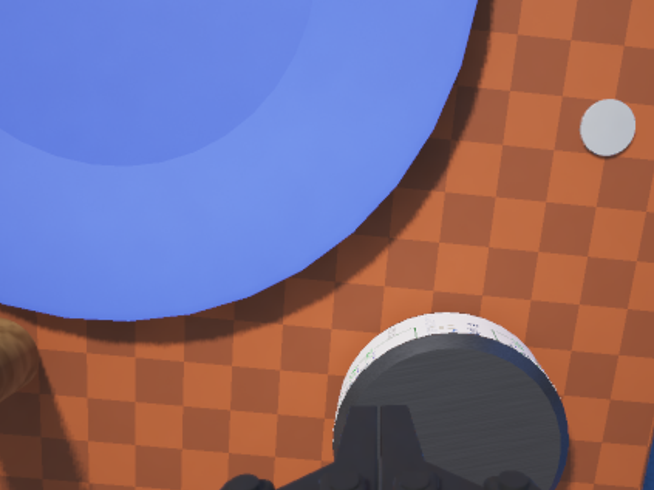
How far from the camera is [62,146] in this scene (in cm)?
23.9

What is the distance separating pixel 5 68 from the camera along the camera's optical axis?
9.32 inches

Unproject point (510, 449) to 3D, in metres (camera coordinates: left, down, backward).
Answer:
(-0.065, 0.072, -0.210)

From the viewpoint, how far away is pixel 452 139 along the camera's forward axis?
9.01 inches

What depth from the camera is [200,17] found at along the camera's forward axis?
22.7 centimetres

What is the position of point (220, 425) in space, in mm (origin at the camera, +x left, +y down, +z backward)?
(43, 74, -257)

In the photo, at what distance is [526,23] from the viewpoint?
220mm

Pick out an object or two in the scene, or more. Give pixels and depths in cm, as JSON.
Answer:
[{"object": "can", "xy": [463, 398], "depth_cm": 20.9}, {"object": "coin", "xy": [606, 127], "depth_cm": 22.1}, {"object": "plate", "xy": [104, 88], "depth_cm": 23.4}]

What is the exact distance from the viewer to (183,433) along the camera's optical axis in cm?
25.9

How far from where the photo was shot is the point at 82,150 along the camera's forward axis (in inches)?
9.41

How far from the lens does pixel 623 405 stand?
0.24 metres

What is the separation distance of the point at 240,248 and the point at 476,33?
11.3cm
